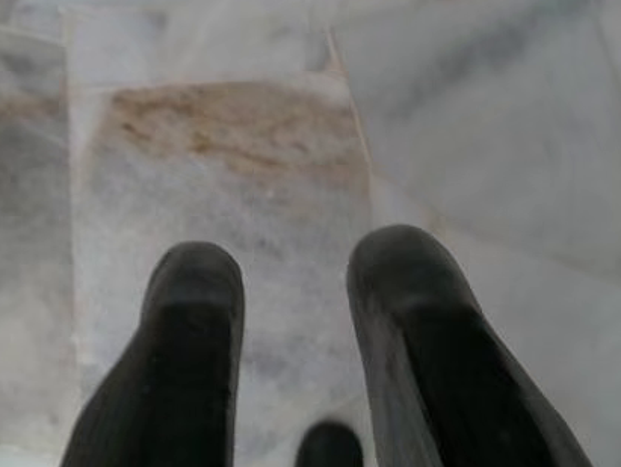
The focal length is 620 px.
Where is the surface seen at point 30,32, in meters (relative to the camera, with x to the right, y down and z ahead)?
(-0.296, -0.213, 0.625)

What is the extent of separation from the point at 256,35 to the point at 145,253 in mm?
265

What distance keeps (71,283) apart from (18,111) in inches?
7.44

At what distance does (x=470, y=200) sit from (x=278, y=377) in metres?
0.28

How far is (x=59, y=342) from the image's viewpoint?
58.8cm

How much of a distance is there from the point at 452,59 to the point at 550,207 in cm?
19.6

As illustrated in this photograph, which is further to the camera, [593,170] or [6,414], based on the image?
[593,170]

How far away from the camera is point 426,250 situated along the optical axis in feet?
0.33

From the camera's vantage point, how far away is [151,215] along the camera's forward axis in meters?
0.62

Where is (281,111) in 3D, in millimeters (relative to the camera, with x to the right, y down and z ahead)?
(-32, -131, 658)

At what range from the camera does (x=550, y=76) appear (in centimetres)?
72.0

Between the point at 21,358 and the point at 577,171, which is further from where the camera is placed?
the point at 577,171

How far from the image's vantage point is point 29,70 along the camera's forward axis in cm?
61.9

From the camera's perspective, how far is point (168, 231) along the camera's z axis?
620 mm

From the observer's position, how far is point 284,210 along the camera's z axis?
0.64 metres

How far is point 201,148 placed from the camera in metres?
0.64

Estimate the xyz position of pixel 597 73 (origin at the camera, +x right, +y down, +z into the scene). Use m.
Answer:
(0.328, -0.184, 0.732)

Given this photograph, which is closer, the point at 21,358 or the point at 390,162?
the point at 21,358

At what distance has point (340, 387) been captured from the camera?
24.61 inches

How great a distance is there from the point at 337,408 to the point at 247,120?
1.031 ft

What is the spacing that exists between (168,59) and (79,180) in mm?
160
